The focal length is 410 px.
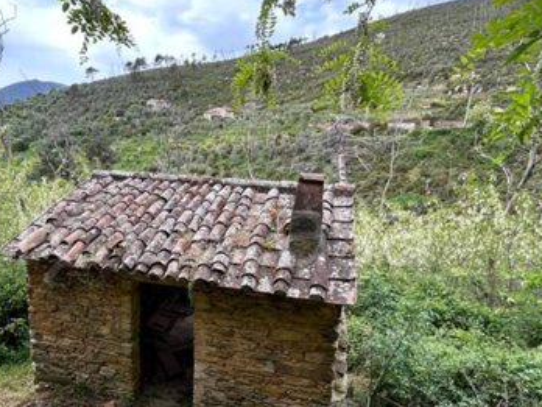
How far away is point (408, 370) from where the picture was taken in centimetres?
666

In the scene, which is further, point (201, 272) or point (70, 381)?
point (70, 381)

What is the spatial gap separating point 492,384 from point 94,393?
226 inches

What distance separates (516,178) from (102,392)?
74.8ft

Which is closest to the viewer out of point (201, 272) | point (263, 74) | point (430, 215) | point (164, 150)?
point (263, 74)

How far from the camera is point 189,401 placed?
5248 mm

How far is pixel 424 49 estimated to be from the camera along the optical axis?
111 feet

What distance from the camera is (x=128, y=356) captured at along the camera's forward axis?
4.85m

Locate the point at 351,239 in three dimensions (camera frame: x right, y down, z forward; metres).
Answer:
(0.84, 0.41, 4.76)

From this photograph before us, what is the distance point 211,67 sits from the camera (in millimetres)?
45760

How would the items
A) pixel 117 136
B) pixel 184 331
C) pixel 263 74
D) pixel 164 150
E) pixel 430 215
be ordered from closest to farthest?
pixel 263 74, pixel 184 331, pixel 430 215, pixel 164 150, pixel 117 136

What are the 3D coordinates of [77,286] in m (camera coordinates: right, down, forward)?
(-2.42, 1.03, 4.77)

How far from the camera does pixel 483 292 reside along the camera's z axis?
12001 millimetres

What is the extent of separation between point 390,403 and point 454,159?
2487 centimetres

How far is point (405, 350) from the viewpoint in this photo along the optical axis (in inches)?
269

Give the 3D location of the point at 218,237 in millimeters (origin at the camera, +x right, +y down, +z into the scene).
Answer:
(-627, 403, 4739)

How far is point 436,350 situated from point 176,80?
37.1 m

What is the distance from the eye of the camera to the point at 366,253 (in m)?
13.8

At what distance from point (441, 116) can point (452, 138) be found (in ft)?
10.1

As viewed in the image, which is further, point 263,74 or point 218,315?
point 218,315

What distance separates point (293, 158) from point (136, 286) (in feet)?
80.3

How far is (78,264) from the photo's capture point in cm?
430
